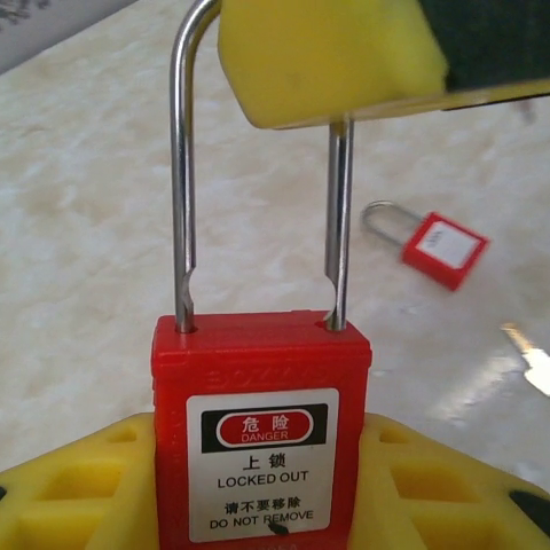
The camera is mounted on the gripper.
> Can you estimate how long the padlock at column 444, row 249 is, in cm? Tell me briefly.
The estimated length of the padlock at column 444, row 249 is 9.3 centimetres.
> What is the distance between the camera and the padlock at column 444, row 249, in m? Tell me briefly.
In this image, the depth of the padlock at column 444, row 249 is roughly 0.306 metres.
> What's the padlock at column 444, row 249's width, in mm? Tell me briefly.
The real-world width of the padlock at column 444, row 249 is close to 41 millimetres.
